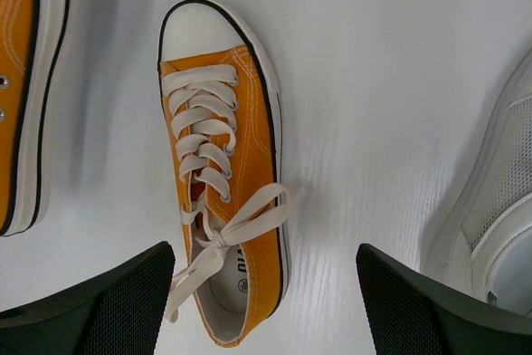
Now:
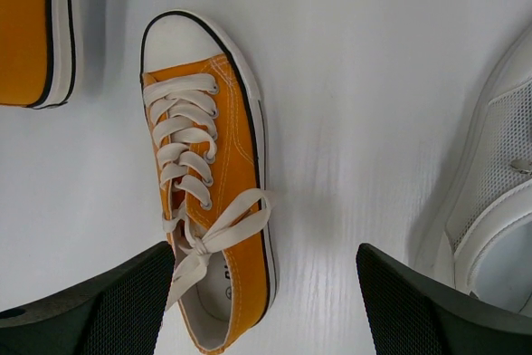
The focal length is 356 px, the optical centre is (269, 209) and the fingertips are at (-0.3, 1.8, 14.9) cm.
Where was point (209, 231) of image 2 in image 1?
[228, 224]
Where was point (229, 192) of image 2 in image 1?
[247, 185]
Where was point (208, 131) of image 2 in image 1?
[228, 123]
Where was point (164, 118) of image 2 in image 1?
[183, 108]
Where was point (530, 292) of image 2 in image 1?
out of view
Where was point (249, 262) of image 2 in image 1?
[265, 256]
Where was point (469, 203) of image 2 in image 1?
[487, 204]
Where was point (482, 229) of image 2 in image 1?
[502, 230]
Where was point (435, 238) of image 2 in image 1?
[449, 238]
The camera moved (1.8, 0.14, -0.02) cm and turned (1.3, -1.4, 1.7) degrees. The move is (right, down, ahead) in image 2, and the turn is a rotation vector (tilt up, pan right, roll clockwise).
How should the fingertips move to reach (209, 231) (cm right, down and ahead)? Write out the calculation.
Same point in image 1: (228, 224)
Lens distortion: small
Corrected for the turn = (228, 224) rotated by (-1.3, 1.4, -1.7) degrees = (237, 233)
Disparity in x = 237 − 209 = 28 px
Pixels from centre = 237 − 269 = -32 px
Depth = (focal length × move right − pixels from centre × move ahead) ÷ disparity = (356 × 1.8 − (-32) × (-0.02)) ÷ 28 = (640.8 − 0.64) ÷ 28 = 640.16 ÷ 28 = 22.9 cm
Right of the camera = (x − centre x) × depth ÷ focal length = (209 − 269) × 22.9 ÷ 356 = -3.9 cm
Down from the camera = (y − centre y) × depth ÷ focal length = (231 − 209) × 22.9 ÷ 356 = 1.4 cm
From the fingertips = (right, down, depth) − fingertips = (-3.9, 1.4, 22.9) − (-0.3, 1.8, 14.9) = (-3.6, -0.4, 8.0) cm
Between the fingers? no
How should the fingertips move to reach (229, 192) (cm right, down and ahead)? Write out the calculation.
Same point in image 1: (247, 185)
Lens distortion: small
Corrected for the turn = (247, 185) rotated by (-1.3, 1.4, -1.7) degrees = (255, 194)
Disparity in x = 255 − 229 = 26 px
Pixels from centre = 255 − 269 = -14 px
Depth = (focal length × move right − pixels from centre × move ahead) ÷ disparity = (356 × 1.8 − (-14) × (-0.02)) ÷ 26 = (640.8 − 0.28) ÷ 26 = 640.52 ÷ 26 = 24.6 cm
Right of the camera = (x − centre x) × depth ÷ focal length = (229 − 269) × 24.6 ÷ 356 = -2.8 cm
Down from the camera = (y − centre y) × depth ÷ focal length = (192 − 209) × 24.6 ÷ 356 = -1.2 cm
From the fingertips = (right, down, depth) − fingertips = (-2.8, -1.2, 24.6) − (-0.3, 1.8, 14.9) = (-2.5, -3.0, 9.7) cm
Between the fingers? no
